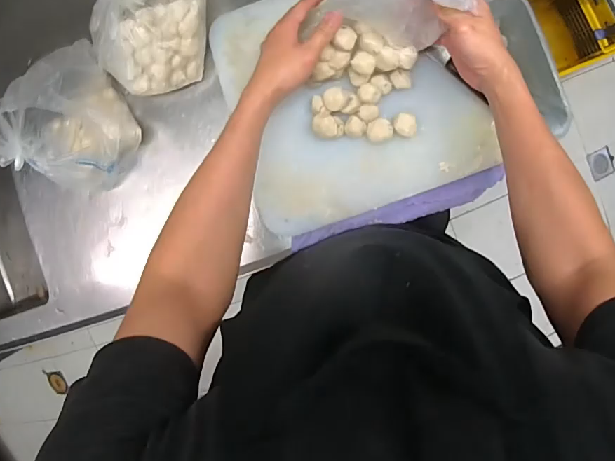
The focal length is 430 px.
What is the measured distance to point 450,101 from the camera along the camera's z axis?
552 millimetres

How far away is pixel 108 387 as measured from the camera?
0.893ft

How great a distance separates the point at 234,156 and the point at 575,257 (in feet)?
1.16

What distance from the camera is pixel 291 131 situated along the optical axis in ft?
1.93

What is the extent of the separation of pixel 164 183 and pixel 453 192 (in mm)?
434

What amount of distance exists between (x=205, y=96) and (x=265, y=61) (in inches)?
7.19

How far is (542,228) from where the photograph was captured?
376 millimetres

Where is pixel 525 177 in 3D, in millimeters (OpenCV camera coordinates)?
(219, -48, 394)

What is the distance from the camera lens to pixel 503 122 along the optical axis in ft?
1.37

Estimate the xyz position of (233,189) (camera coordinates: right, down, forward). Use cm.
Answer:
(-7.6, -4.1, 43.8)

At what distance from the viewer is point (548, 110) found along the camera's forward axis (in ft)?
3.12

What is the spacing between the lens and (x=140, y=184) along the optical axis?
656mm

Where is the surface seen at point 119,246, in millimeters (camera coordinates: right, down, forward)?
(-312, 37, 671)

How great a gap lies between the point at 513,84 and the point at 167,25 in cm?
44.6

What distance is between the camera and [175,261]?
393mm

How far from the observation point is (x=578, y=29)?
0.97m
